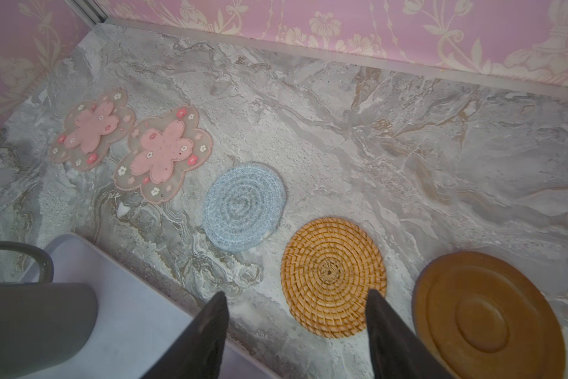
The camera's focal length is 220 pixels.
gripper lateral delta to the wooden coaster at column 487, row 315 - Right: 172 millimetres
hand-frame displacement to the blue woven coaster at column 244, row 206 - Left: 60 millimetres, down: 67 millimetres, forward: 168 millimetres
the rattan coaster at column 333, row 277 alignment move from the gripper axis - Right: 41 millimetres, down: 103 millimetres
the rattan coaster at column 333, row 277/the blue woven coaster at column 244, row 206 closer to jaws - The rattan coaster
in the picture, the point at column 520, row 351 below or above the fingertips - Below
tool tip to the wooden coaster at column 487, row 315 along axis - 61 millimetres
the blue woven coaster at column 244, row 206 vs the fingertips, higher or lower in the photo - Higher
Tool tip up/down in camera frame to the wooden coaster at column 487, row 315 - Down
